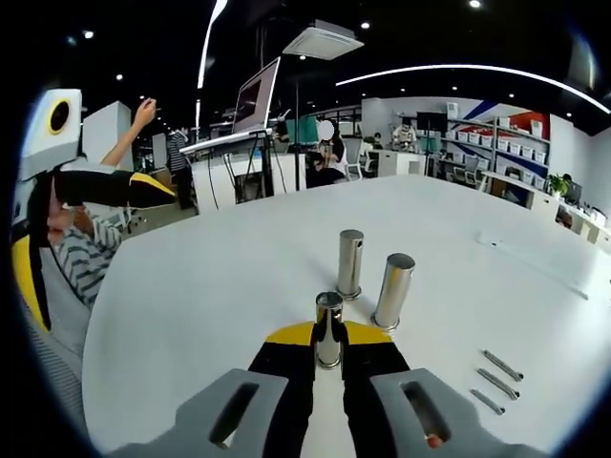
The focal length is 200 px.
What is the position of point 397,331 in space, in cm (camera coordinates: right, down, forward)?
(6.5, 8.0, 14.1)

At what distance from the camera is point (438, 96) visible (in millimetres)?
3710

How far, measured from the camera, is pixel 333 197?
1.576 ft

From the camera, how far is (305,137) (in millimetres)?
1626

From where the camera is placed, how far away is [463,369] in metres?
0.09

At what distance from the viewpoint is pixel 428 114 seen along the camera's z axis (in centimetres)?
288.6

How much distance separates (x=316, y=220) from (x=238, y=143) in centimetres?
35.9

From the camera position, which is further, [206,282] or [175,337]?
[206,282]

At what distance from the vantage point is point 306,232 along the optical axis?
312 millimetres

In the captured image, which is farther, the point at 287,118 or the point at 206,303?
the point at 287,118

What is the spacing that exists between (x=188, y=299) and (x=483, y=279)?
0.34 metres

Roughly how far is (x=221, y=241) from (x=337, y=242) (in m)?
0.17

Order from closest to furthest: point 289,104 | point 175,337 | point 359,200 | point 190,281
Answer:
point 175,337
point 190,281
point 359,200
point 289,104

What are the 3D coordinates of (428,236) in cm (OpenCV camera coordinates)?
(17.9, 0.4, 29.3)

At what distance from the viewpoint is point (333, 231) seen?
31.4cm

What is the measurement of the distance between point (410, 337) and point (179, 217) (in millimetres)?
3356

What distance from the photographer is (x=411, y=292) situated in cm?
18.2
